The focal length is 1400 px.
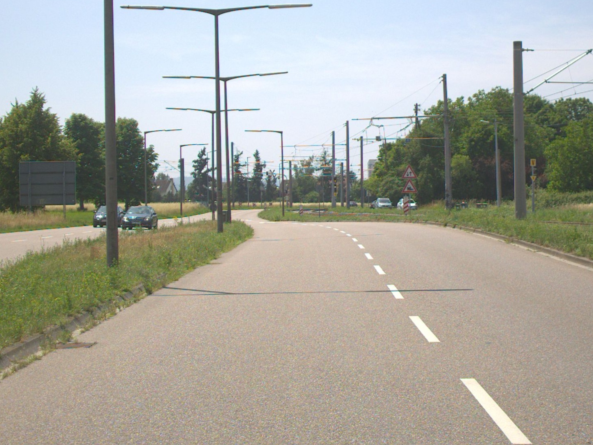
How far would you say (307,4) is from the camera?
53.8 meters

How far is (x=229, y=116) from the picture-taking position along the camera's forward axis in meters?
53.8

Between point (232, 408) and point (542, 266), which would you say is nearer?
point (232, 408)

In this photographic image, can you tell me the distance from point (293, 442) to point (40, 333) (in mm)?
6716

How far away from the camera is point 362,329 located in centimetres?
1546

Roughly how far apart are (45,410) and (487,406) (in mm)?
3122

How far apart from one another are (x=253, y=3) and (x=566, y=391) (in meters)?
44.6

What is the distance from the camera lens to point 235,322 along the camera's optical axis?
16.6m

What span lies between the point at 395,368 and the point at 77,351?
3.41 meters

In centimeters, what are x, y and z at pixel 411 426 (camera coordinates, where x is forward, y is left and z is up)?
(906, -74, -132)

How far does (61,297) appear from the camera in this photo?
17908 millimetres

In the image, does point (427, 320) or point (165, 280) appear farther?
point (165, 280)

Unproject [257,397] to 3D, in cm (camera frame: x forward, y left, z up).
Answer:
(1038, 29, -130)

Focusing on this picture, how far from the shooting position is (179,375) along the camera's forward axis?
38.4 ft

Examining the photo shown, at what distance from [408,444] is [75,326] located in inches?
290

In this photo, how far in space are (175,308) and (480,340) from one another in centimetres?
586

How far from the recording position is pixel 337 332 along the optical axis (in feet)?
49.9

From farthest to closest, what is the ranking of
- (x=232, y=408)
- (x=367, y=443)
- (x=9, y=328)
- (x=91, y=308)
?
1. (x=91, y=308)
2. (x=9, y=328)
3. (x=232, y=408)
4. (x=367, y=443)

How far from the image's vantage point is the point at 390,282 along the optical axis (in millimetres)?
23260

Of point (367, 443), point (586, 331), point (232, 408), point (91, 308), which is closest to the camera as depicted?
point (367, 443)

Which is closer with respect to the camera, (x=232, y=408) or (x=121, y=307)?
(x=232, y=408)

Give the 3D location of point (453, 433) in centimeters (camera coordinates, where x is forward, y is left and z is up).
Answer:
(880, -99, -132)

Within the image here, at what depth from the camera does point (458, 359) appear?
12.7 meters
